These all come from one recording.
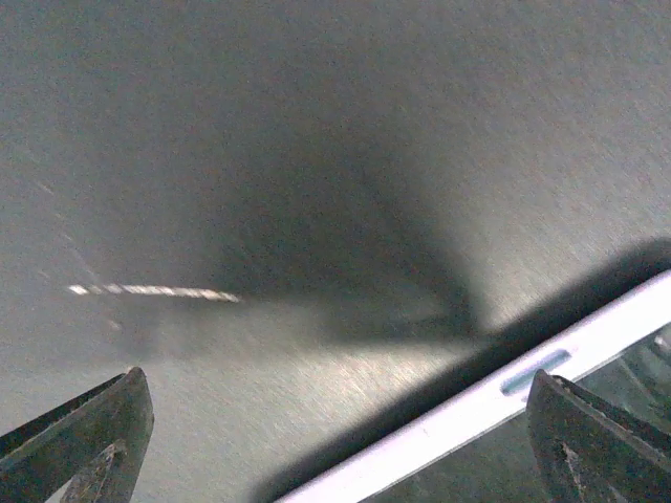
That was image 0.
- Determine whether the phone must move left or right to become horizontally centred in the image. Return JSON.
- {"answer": "left"}
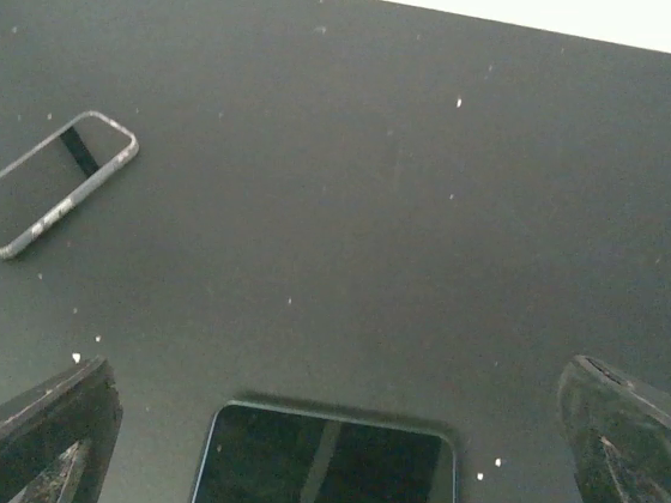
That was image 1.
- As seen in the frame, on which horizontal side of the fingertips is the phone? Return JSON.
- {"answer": "left"}
